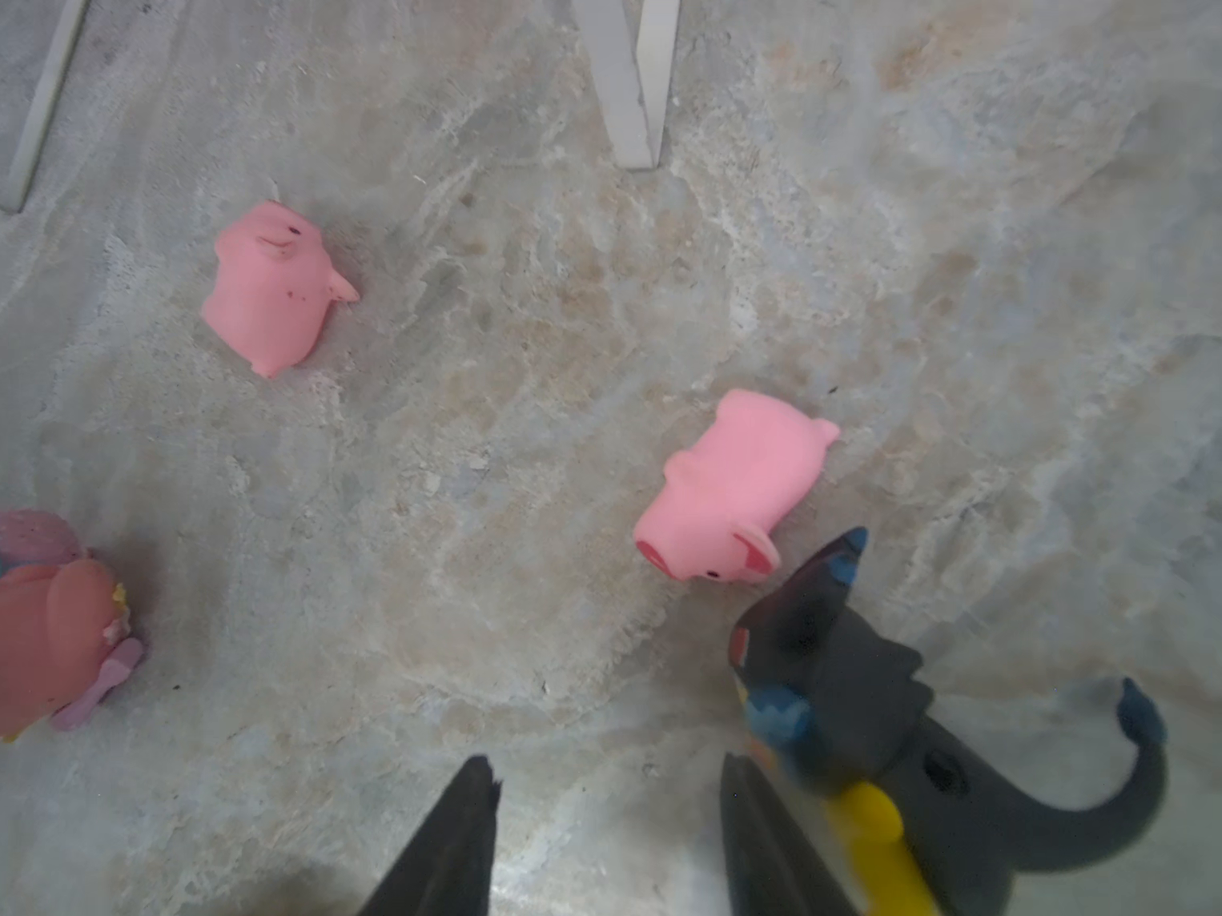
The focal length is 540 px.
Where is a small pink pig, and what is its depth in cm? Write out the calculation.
Pixel: (747, 472)
Opposite edges: (692, 576), (774, 399)
Apparent size = √((774 - 692)² + (576 - 399)²) = 195 px
True size ≈ 4.1 cm
Depth = focal length × true size / apparent size = 540 × 4.1 / 195 = 11.4 cm
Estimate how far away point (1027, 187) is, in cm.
13.8
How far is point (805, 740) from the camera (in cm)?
9.5
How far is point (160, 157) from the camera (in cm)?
22.1
